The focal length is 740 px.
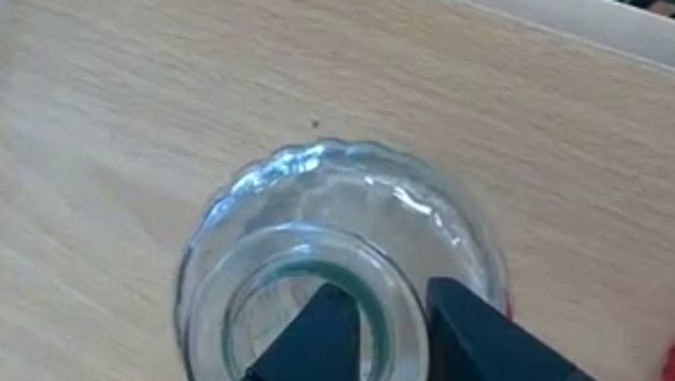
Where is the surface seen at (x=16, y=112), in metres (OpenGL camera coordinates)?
(-0.095, 0.023, -0.214)

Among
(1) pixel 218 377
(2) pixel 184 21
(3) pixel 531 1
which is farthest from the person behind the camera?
(3) pixel 531 1

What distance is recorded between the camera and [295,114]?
20.0cm

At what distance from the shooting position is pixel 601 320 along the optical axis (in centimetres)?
18.7

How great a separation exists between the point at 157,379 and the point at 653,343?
13.4cm

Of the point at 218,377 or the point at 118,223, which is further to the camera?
the point at 118,223

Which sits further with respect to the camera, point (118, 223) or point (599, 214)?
point (118, 223)

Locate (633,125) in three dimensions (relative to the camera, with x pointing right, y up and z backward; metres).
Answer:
(0.073, 0.016, -0.184)

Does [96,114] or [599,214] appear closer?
[599,214]

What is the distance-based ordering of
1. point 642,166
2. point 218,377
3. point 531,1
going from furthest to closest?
point 531,1, point 642,166, point 218,377

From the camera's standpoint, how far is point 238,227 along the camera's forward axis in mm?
117

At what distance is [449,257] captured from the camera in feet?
0.385

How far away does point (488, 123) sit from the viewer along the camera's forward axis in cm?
19.0

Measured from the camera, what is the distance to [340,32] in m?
0.197

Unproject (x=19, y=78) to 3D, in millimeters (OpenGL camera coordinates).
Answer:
(-94, 33, -213)

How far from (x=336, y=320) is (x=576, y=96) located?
121mm

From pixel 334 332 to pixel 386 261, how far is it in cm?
2.5

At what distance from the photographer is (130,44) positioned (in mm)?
207

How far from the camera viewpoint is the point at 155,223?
208mm

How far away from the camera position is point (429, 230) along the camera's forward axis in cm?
11.7

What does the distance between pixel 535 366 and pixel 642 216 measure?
0.121 m

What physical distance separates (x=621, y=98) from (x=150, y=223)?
130mm
